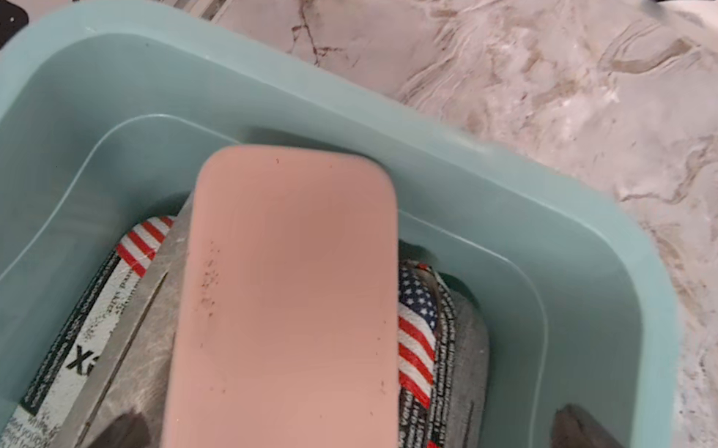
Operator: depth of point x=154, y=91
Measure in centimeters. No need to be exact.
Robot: 18
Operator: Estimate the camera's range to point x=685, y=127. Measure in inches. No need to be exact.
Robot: 15
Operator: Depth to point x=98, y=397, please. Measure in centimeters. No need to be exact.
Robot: 19
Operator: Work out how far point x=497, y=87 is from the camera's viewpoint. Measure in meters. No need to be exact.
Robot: 0.37
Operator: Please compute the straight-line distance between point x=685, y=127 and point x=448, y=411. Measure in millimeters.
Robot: 325
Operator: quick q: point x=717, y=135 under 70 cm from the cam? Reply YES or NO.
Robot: YES
